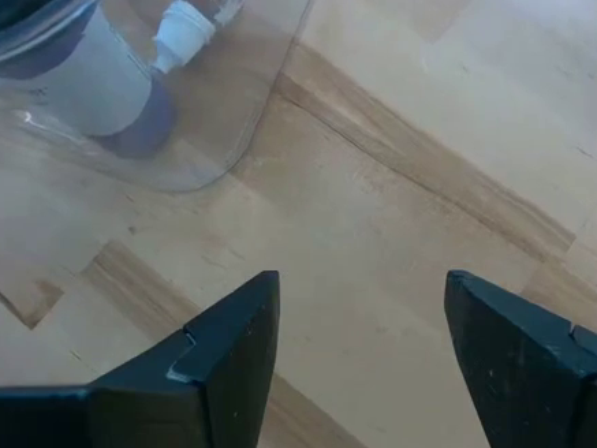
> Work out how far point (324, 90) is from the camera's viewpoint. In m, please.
Roughly 0.171 m
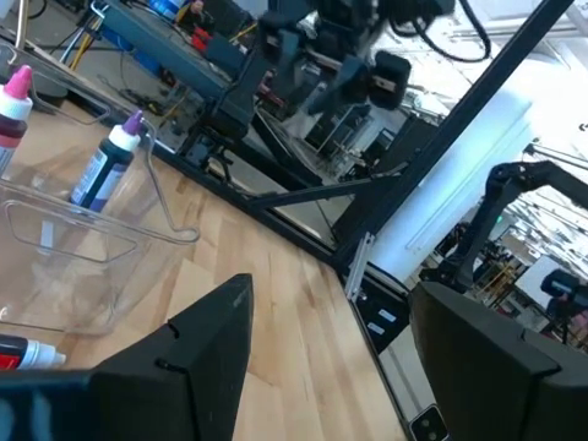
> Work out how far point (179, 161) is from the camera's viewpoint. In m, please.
Roughly 0.690 m
